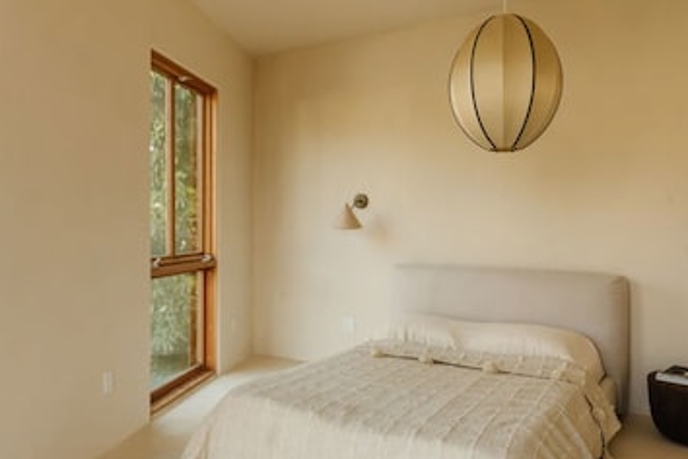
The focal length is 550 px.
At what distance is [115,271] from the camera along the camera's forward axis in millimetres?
3040

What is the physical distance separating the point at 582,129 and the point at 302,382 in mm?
2589

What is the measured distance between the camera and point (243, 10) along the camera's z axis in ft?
13.1

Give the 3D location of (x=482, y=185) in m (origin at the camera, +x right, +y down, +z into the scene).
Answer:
(1.00, -0.33, 4.19)

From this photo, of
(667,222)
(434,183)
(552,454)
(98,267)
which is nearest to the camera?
(552,454)

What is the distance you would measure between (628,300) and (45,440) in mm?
3483

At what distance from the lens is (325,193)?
471 centimetres

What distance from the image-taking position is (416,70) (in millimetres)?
4389

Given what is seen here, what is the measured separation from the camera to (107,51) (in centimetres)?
294

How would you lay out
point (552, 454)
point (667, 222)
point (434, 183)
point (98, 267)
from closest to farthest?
point (552, 454) < point (98, 267) < point (667, 222) < point (434, 183)

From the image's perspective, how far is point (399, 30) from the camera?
4448 millimetres

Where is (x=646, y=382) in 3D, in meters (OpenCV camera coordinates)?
(1.88, 0.96, 3.68)

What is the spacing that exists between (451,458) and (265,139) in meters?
3.53

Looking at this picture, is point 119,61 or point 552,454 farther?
point 119,61

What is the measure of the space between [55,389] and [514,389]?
7.21ft

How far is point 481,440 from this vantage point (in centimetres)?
210

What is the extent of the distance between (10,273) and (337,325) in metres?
2.87

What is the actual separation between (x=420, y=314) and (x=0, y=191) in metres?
2.84

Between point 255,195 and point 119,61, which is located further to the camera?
point 255,195

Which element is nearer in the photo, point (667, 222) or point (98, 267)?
point (98, 267)

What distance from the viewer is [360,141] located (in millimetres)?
4588

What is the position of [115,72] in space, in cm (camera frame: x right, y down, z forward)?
(-130, -89, 301)

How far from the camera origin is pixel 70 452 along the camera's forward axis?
8.72ft
